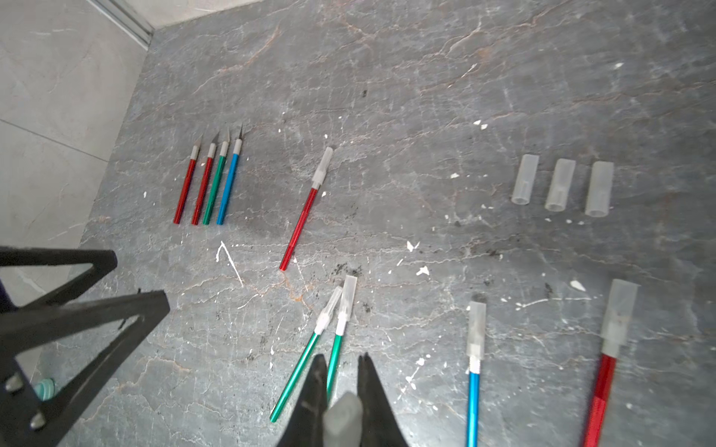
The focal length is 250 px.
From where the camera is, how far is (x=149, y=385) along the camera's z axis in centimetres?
32.3

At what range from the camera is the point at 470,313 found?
0.20m

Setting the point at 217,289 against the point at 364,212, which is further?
the point at 217,289

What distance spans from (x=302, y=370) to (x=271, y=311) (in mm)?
68

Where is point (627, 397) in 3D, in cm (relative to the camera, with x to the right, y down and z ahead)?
(19.0, 10.9, 16.8)

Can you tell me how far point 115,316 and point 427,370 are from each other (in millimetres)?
221

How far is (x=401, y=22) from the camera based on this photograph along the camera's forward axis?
30.0 cm

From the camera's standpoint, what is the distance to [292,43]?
0.36 metres

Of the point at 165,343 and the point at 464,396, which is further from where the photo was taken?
the point at 165,343

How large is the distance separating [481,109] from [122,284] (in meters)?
0.53

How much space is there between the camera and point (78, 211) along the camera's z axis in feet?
1.69

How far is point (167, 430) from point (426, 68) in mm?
492

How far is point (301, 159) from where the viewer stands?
0.31 metres

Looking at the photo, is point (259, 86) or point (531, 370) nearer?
point (531, 370)

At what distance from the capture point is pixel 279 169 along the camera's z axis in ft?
1.05

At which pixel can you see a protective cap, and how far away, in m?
(343,419), 0.072 m

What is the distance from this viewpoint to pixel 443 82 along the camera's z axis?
26.4 cm

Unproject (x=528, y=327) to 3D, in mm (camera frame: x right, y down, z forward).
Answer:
(144, 76, 195)
